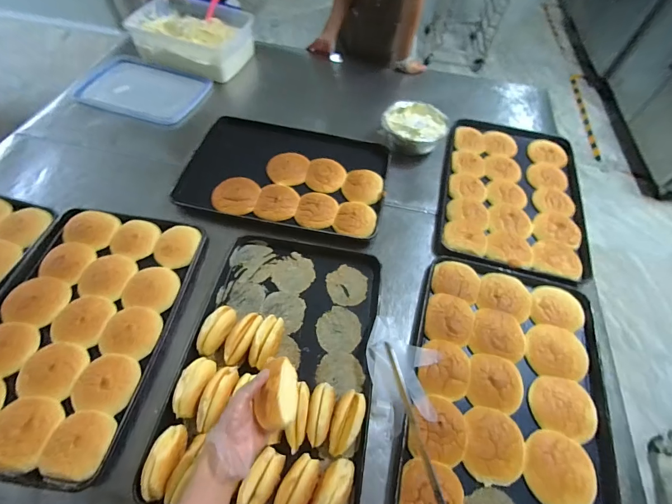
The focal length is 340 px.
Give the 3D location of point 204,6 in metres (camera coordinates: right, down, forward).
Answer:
(-0.518, -0.964, 1.329)

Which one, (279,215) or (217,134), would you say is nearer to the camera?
(279,215)

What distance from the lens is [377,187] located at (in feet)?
3.22

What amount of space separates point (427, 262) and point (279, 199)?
43.7 centimetres

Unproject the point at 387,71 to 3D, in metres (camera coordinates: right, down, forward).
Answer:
(0.210, -0.742, 1.387)

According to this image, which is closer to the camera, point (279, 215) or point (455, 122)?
point (279, 215)

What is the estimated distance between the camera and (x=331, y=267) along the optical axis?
0.87 metres

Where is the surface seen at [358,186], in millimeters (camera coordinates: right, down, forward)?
(64, -189, 983)

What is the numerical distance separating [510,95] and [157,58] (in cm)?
130.9

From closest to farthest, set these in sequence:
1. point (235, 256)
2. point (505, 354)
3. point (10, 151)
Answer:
point (505, 354)
point (235, 256)
point (10, 151)

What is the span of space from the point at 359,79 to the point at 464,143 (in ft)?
1.84

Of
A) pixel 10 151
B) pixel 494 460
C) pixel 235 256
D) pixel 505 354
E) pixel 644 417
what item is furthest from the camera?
pixel 644 417

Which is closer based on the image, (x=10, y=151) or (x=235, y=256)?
(x=235, y=256)

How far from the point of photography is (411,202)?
0.99m

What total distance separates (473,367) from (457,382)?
56 millimetres

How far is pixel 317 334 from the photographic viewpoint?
78.1 centimetres

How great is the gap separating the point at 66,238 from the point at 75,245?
45 mm

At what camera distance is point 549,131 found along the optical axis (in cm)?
120.2

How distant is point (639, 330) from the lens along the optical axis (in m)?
1.59

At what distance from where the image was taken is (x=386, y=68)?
1.39 metres

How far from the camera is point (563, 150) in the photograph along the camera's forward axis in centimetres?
105.1

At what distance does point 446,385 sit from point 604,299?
1.43 meters

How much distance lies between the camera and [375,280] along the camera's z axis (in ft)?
2.77
